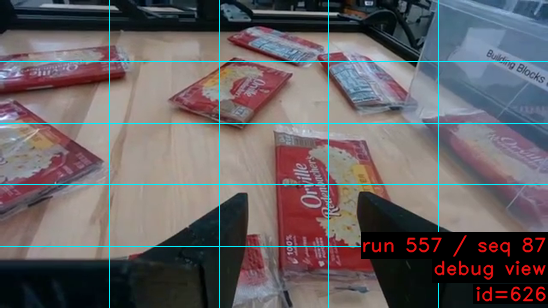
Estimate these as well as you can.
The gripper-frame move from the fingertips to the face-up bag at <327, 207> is 1.2 in right, 2.5 in down and 4.0 in forward.
